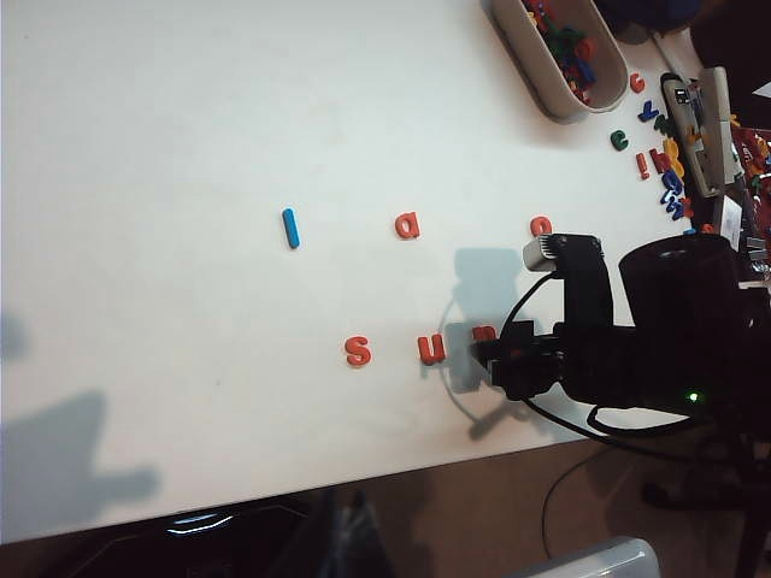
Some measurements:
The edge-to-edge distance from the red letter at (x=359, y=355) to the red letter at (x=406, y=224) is 9.9 centimeters.
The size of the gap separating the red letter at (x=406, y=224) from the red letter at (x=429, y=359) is 8.9 centimeters.
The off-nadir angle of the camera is 29 degrees.
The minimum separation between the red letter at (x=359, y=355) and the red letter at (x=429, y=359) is 4.8 centimeters.
